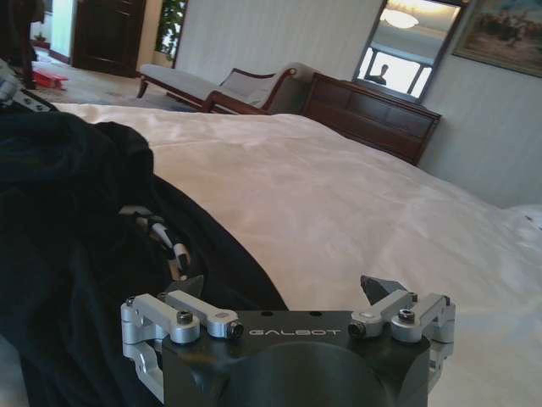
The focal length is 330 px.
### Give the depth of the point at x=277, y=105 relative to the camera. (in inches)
The camera is 121.3 in from the point at x=277, y=105.

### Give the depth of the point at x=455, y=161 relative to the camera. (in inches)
The camera is 119.6 in from the point at x=455, y=161.

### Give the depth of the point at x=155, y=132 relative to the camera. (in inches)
The camera is 25.4 in from the point at x=155, y=132.

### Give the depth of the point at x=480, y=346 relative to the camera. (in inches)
The camera is 14.3 in from the point at x=480, y=346.

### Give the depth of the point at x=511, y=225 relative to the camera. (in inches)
The camera is 37.9 in from the point at x=511, y=225.

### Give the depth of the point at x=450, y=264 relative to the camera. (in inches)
The camera is 20.7 in from the point at x=450, y=264.

